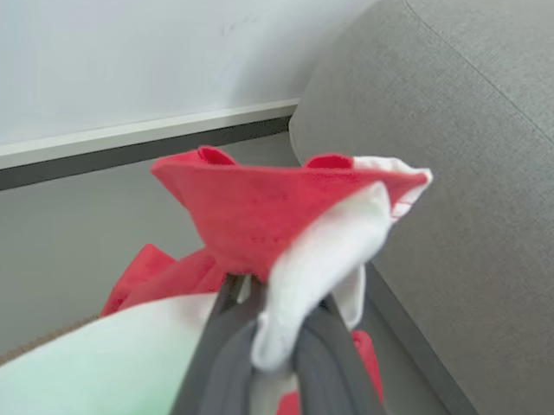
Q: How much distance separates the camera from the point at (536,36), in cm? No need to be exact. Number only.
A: 43
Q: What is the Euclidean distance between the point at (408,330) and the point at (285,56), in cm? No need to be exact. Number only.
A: 40
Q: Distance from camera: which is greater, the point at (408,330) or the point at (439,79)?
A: point at (408,330)
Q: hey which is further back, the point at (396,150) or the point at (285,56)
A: point at (285,56)
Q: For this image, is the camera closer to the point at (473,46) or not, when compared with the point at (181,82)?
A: yes
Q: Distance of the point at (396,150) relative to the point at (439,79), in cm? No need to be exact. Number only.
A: 8
